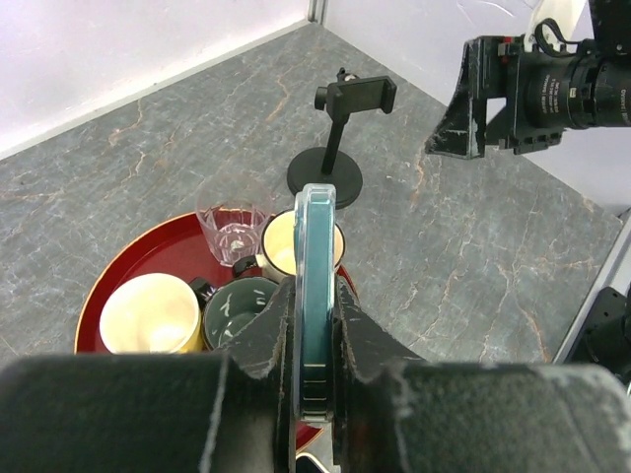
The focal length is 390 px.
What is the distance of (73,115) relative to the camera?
579 millimetres

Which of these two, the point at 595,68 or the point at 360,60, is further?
the point at 360,60

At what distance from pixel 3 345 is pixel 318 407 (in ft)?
1.483

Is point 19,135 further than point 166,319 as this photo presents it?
Yes

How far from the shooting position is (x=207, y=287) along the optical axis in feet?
1.246

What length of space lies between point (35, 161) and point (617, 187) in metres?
0.910

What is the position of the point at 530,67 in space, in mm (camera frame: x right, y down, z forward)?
(175, -142, 320)

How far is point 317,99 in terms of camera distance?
0.441m

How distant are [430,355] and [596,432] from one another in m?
0.459

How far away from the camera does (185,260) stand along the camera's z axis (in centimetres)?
47.6

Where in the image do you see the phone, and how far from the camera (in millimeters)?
(317,276), 111 millimeters

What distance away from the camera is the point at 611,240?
60.1 cm

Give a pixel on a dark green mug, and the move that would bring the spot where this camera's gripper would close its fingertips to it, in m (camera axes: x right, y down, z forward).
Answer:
[242,305], offset (-0.082, 0.053, 0.256)

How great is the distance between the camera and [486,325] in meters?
0.490

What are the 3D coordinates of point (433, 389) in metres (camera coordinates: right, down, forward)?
(0.010, 0.013, 0.033)

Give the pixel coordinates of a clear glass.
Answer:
(235, 212)

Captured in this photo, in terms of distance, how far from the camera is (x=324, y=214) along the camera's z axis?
11.9 centimetres

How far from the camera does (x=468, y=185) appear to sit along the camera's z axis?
62.1cm

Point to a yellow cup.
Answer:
(148, 314)

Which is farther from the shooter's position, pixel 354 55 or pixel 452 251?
pixel 354 55

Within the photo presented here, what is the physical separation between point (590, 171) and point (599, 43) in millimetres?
495
